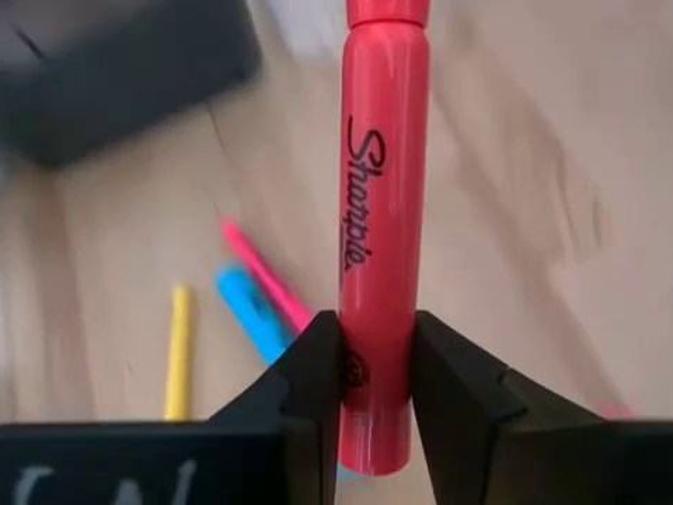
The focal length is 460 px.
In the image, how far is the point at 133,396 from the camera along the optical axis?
246 mm

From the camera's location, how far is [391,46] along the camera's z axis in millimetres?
83

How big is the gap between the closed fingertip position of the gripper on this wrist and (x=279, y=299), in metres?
0.137

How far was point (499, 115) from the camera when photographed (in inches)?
10.60

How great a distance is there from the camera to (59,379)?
0.258 m

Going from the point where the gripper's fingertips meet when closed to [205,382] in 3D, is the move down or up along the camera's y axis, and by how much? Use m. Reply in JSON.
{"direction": "down", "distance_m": 0.049}

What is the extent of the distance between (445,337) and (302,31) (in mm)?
296

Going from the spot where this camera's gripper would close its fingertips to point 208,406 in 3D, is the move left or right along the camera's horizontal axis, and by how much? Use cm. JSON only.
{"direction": "left", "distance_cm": 7.7}

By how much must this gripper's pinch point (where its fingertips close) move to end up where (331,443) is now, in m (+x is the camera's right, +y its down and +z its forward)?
(-0.011, 0.011, -0.037)

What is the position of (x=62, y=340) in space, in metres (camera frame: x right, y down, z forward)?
(-0.163, 0.052, 0.267)

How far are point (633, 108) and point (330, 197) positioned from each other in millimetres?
179

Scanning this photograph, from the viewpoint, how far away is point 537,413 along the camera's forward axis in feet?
0.199

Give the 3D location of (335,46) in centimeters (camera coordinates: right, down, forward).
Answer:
(-0.1, -14.2, 31.3)

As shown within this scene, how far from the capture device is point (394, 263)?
9.1 centimetres

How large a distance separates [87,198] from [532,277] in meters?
0.281

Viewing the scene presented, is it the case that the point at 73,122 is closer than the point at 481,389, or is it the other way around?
the point at 481,389

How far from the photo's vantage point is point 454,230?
24.8 centimetres

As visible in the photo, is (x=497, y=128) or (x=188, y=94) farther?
(x=188, y=94)

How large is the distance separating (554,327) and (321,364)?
181 mm

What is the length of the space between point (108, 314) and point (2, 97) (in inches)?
5.18

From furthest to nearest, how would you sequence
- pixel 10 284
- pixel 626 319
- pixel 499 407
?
1. pixel 10 284
2. pixel 626 319
3. pixel 499 407

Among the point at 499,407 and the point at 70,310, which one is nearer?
the point at 499,407

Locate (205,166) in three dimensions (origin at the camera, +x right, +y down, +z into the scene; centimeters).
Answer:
(-8.5, -5.6, 29.5)

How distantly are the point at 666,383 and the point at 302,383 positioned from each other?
20.7 cm

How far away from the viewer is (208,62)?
27.8 centimetres

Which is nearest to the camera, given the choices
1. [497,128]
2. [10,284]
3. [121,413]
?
[121,413]

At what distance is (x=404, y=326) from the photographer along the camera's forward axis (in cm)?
9.4
